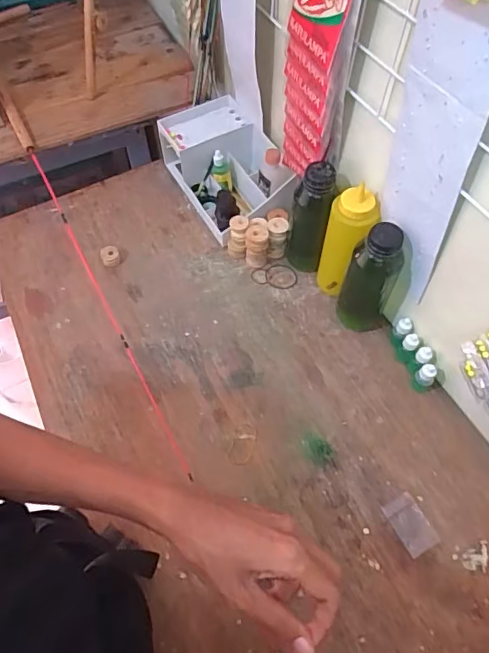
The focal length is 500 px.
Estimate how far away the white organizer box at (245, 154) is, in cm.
87.0
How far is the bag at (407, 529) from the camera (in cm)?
58.4
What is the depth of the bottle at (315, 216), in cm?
73.2
